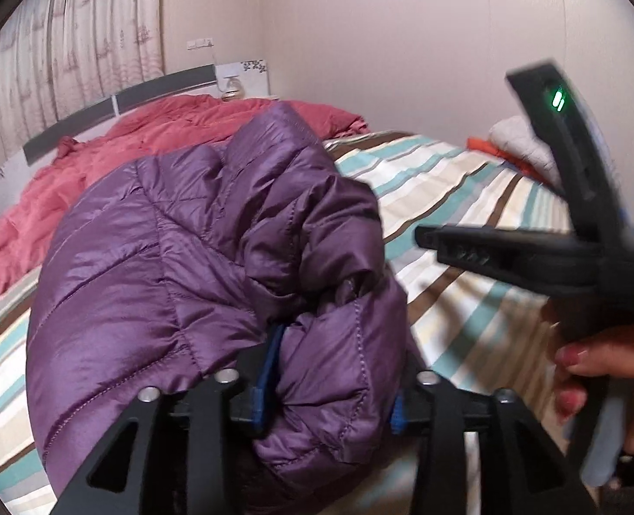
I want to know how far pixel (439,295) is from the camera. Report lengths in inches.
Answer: 10.0 in
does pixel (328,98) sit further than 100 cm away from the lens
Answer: yes
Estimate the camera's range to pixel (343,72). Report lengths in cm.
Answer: 150.6 cm
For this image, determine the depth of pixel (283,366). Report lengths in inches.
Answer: 3.7 in
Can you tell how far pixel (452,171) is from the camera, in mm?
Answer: 492 mm
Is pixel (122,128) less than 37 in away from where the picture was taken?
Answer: no
